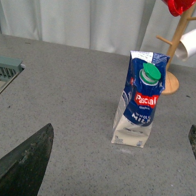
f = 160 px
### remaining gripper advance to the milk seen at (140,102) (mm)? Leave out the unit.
136

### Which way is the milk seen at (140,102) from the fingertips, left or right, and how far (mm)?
right by 43

